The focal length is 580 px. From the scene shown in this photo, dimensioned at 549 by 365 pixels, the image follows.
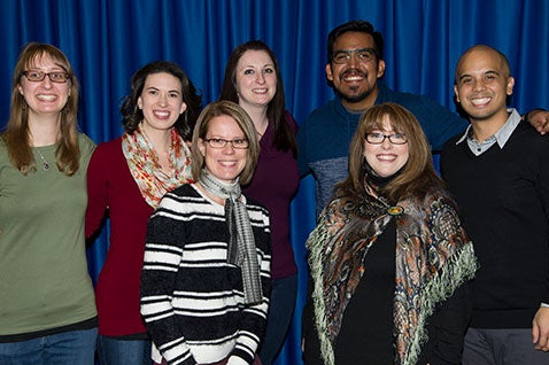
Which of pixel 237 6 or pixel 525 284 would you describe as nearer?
pixel 525 284

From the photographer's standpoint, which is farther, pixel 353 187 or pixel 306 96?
pixel 306 96

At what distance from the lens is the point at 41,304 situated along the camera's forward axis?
2.05m

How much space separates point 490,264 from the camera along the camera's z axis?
2091 mm

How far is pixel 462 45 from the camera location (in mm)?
2852

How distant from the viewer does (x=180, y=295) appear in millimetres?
1794

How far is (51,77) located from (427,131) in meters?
1.51

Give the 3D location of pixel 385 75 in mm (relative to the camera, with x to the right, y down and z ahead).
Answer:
(555, -537, 2944)

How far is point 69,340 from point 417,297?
4.08ft

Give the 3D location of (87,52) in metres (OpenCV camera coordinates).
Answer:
(-0.95, -0.66, 3.02)

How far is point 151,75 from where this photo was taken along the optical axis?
2.28 m

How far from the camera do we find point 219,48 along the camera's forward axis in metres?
3.02

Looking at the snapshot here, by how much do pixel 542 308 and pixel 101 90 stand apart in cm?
230

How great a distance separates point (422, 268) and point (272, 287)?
0.80m

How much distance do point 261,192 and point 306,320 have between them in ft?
1.99

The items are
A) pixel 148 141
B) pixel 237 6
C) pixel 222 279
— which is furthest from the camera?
pixel 237 6

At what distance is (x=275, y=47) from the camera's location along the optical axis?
2.99 meters

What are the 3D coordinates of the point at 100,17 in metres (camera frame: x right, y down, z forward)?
(-0.88, -0.84, 3.03)

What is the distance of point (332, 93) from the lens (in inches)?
118

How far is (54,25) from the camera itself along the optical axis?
10.1ft

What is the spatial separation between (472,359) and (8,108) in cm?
257

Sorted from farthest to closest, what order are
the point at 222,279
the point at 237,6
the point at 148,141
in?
the point at 237,6 > the point at 148,141 > the point at 222,279

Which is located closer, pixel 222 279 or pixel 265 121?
pixel 222 279
